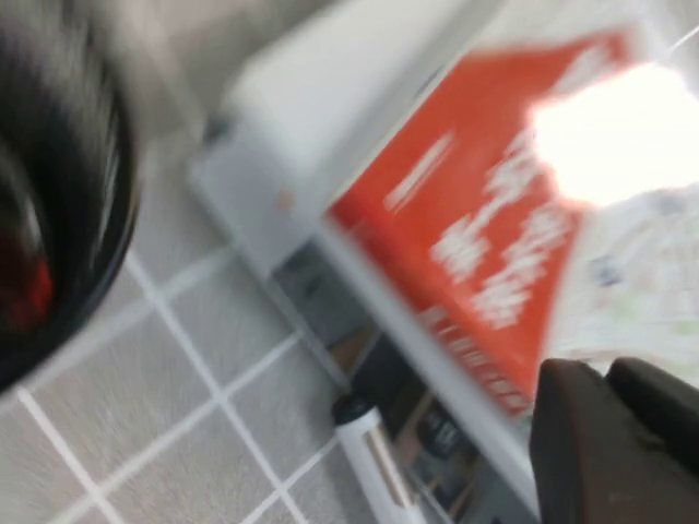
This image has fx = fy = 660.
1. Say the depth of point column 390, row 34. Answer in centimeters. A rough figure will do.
Somewhere near 22 centimeters.
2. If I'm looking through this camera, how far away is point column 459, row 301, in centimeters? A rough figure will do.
Point column 459, row 301 sits about 22 centimeters away.
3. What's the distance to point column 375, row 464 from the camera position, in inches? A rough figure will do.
About 9 inches from the camera.
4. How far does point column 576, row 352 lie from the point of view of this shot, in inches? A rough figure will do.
9 inches from the camera.
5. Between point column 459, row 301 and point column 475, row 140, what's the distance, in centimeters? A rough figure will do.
About 6 centimeters apart.
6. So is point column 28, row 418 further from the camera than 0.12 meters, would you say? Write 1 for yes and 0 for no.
1
